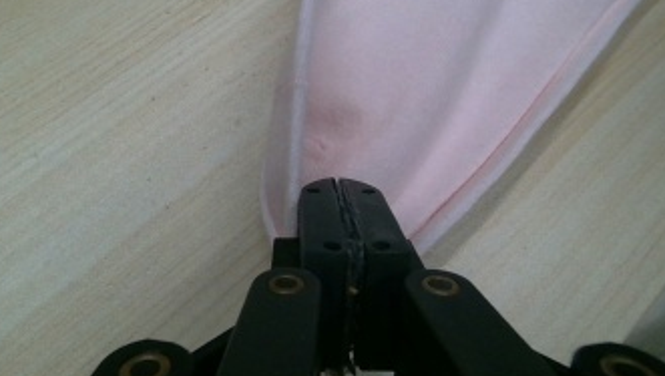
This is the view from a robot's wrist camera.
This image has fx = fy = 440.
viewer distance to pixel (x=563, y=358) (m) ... 0.116
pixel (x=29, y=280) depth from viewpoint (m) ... 0.101
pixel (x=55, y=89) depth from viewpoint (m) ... 0.116
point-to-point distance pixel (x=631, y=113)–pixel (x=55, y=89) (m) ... 0.170
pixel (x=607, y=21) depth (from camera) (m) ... 0.149
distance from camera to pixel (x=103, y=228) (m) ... 0.107
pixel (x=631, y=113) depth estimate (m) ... 0.140
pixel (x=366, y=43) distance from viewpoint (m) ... 0.121
